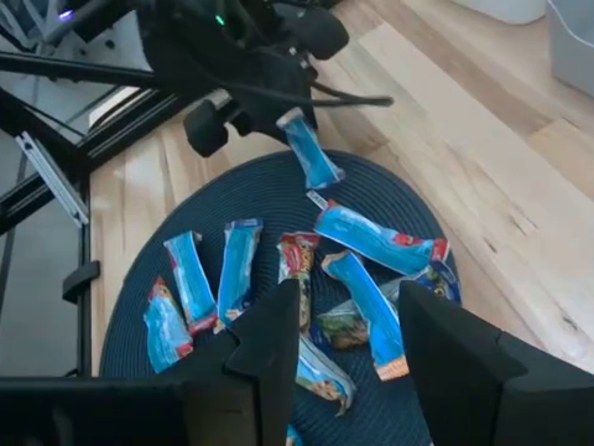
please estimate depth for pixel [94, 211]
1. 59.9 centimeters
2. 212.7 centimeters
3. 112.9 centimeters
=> 1. 59.9 centimeters
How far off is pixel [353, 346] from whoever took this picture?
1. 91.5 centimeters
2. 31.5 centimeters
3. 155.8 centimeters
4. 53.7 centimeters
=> 2. 31.5 centimeters
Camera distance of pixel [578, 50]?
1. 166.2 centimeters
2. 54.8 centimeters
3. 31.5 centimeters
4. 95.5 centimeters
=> 3. 31.5 centimeters
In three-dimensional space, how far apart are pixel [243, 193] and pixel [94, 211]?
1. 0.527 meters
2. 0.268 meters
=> 2. 0.268 meters
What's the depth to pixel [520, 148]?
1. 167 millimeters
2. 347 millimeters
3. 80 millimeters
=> 2. 347 millimeters
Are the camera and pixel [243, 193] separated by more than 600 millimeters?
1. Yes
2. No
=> 2. No
